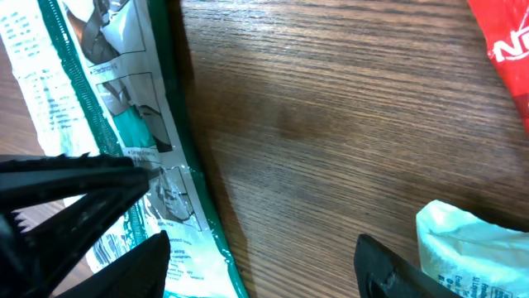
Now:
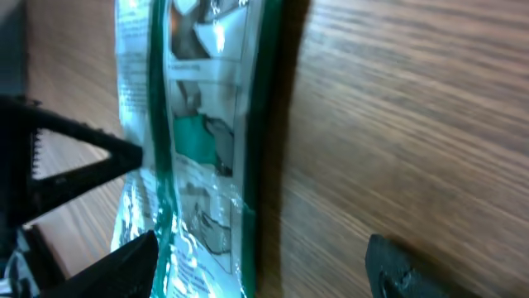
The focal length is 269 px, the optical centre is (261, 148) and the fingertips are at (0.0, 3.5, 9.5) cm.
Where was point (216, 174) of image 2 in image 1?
[159, 152]
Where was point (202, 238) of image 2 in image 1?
[170, 213]
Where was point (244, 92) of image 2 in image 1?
[157, 76]
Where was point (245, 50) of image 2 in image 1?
[145, 39]
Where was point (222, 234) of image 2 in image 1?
[184, 201]
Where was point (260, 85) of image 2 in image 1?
[167, 66]
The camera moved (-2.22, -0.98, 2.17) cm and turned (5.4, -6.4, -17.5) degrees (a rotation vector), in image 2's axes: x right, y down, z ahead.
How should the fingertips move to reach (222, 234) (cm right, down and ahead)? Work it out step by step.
Same point in image 1: (184, 201)
Lens distortion: small
With the camera's turn undone = (184, 201) rotated by (-5.4, 6.4, 17.5) degrees = (198, 205)
Shift in y = 205 - 234 = -29 px
Pixels from centre = 205 - 148 = 57 px
Depth = (focal length * move down - pixels from centre * move ahead) / shift = (269 * (-0.98) - 57 * 2.17) / (-29) = (-263.62 - 123.69) / (-29) = -387.31 / (-29) = 13.4 cm
Right of the camera = (x - centre x) * depth / focal length = (222 - 261) * 13.4 / 269 = -1.9 cm
Down from the camera = (y - centre y) * depth / focal length = (234 - 148) * 13.4 / 269 = 4.3 cm
Offset = (right, down, depth) - fingertips = (-1.9, 4.3, 13.4) - (0.0, 3.5, 9.5) = (-1.9, 0.8, 3.9) cm
Between the fingers? no
